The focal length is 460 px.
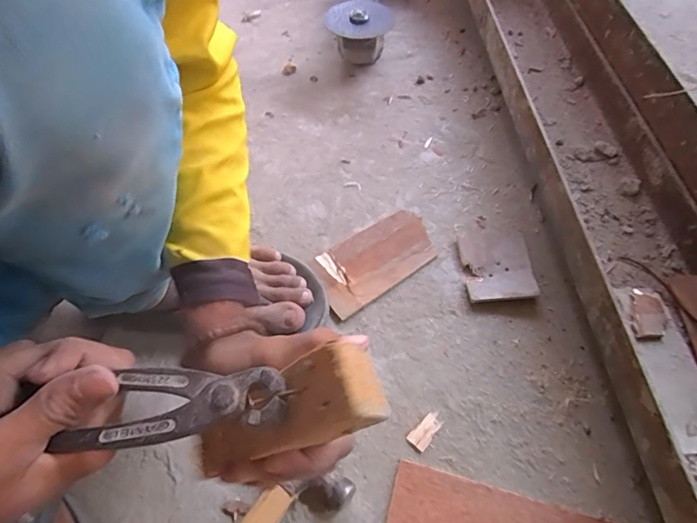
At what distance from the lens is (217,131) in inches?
13.15

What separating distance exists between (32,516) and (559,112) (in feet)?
2.265

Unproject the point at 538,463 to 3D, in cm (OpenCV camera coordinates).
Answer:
(17.1, 18.0, 40.1)

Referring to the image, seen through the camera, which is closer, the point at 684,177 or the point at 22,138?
the point at 22,138

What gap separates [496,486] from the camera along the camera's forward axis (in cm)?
39.2

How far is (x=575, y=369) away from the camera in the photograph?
44.2 cm

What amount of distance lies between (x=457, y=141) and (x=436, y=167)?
0.197ft

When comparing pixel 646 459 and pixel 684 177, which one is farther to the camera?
pixel 684 177

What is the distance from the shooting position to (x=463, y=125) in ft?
2.132

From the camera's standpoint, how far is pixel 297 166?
62.5 centimetres

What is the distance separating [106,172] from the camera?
18.2 centimetres

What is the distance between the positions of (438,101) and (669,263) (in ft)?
1.251

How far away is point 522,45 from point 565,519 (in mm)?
620

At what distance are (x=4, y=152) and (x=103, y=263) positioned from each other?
0.144m

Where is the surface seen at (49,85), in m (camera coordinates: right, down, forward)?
(-0.088, -0.052, 0.140)

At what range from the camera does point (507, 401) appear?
0.432m

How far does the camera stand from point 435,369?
454 mm

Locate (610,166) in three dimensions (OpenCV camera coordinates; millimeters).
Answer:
(314, -113, 532)

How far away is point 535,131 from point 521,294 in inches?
7.80

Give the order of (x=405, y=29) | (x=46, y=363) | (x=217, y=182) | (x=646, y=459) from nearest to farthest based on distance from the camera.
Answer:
(x=46, y=363), (x=217, y=182), (x=646, y=459), (x=405, y=29)

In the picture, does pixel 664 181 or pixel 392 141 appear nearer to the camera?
pixel 664 181

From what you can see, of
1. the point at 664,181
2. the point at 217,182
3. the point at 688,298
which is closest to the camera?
the point at 217,182

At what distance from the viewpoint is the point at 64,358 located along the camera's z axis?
0.234 m
